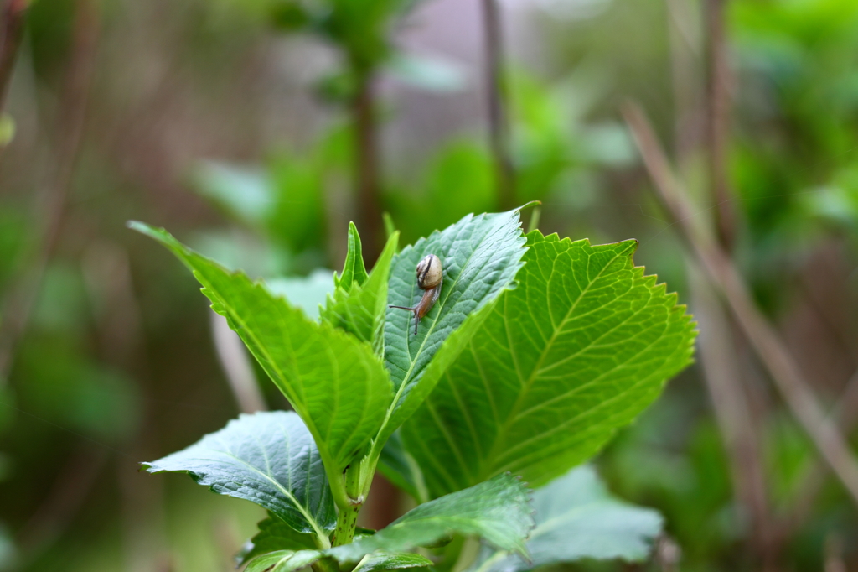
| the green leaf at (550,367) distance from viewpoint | 198 mm |
